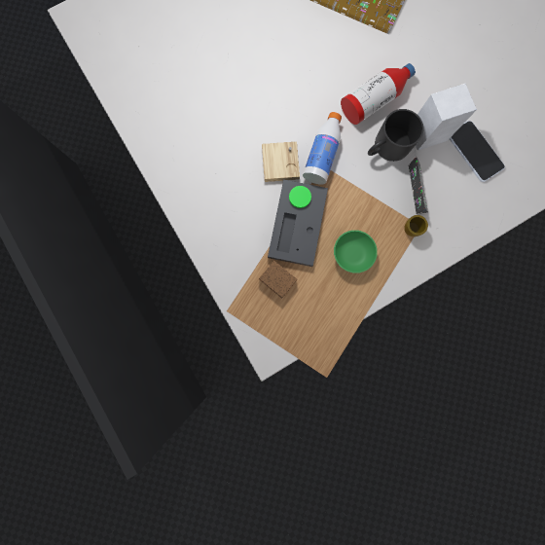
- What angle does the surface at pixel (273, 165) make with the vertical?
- around 90 deg
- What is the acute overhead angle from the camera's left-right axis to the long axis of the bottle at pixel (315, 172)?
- around 71 deg
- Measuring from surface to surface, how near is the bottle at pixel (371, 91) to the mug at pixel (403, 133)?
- around 3.6 centimetres
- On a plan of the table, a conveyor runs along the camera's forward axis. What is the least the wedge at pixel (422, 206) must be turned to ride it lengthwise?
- around 8 deg
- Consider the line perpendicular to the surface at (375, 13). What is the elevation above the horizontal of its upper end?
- around 90 deg
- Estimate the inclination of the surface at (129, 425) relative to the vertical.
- around 0 deg
